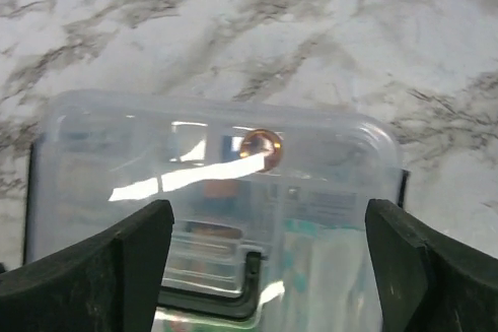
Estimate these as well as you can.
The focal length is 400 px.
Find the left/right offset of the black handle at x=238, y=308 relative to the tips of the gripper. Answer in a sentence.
With respect to the gripper tips, the lateral displacement of the black handle at x=238, y=308 is 20 mm left.
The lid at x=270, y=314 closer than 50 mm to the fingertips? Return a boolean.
false
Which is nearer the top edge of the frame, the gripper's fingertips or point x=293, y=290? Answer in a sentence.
The gripper's fingertips are closer to the top edge than point x=293, y=290.
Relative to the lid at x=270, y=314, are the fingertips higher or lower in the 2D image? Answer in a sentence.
The fingertips are higher in the 2D image.
